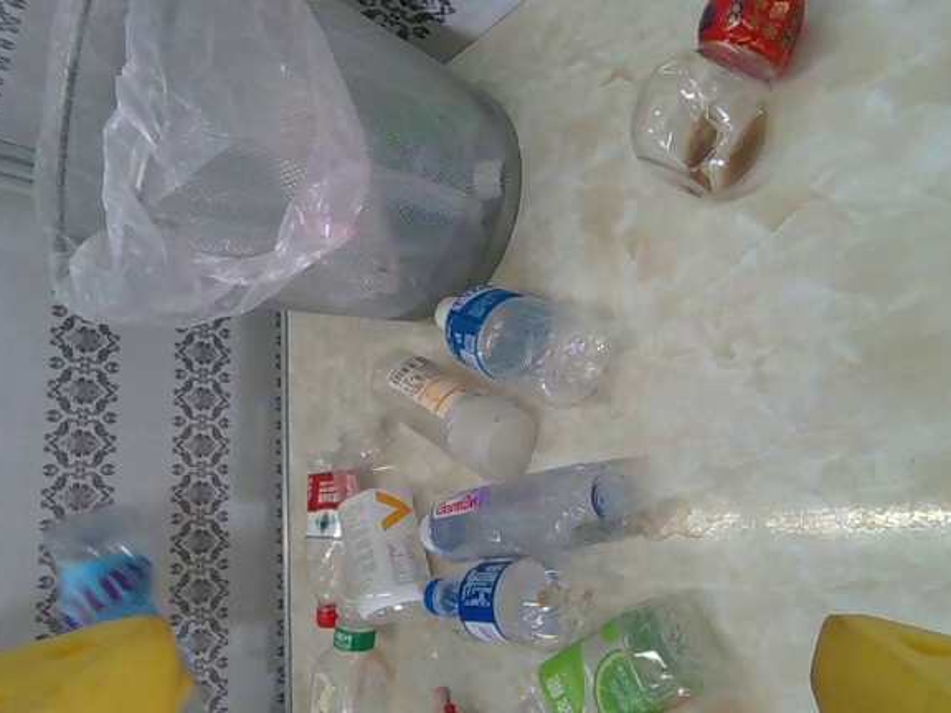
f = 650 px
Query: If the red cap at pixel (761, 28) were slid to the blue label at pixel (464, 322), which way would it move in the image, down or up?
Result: Down.
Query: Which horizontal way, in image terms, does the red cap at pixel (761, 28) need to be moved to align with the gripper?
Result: Left.
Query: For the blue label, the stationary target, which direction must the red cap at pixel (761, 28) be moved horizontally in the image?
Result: Left.
